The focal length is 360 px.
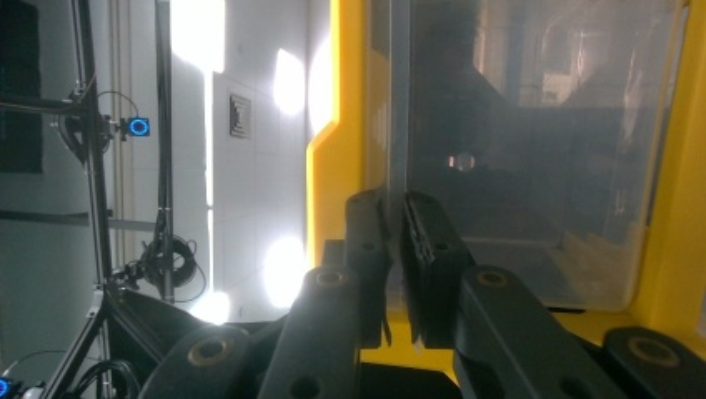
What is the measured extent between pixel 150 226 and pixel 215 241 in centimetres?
99.0

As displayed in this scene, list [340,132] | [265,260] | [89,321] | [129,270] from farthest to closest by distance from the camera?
1. [265,260]
2. [129,270]
3. [89,321]
4. [340,132]

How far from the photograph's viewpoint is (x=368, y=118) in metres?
0.09

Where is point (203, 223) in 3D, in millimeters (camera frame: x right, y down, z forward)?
(-1025, 164, 2479)

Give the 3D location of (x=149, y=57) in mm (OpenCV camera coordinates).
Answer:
(-1058, -739, 1859)

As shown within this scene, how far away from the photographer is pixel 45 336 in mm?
1930

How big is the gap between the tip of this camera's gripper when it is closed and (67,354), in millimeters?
1485

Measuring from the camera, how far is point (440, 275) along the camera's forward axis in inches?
3.01

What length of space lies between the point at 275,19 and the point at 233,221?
1816mm

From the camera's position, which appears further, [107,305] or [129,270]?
[129,270]

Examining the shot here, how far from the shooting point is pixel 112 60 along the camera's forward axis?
177.2cm

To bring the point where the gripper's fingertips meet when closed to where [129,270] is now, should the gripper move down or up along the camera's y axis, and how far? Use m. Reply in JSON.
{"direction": "down", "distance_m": 0.280}

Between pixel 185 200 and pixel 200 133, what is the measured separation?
47.1 cm

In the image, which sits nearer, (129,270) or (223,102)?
(129,270)

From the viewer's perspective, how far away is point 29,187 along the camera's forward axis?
192.6 cm

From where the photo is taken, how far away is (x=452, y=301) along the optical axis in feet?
0.26

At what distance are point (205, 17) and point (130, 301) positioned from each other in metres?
1.99

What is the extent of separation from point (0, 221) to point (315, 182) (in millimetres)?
2611

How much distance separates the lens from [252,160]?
116.63 inches

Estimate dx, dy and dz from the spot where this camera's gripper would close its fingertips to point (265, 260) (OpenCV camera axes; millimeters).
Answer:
(-771, 518, 3028)

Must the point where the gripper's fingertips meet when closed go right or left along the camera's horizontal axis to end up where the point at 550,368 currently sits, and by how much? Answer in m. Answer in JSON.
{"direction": "right", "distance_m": 0.019}

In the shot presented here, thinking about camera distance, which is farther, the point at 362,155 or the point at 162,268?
the point at 162,268

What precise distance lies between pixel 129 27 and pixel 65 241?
3.846 feet

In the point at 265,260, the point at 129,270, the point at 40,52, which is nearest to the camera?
the point at 129,270

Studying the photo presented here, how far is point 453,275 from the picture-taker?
7.7 centimetres

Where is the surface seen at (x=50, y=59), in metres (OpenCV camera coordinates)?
(-1.568, -0.732, 1.860)

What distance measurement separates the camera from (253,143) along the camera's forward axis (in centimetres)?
297.3
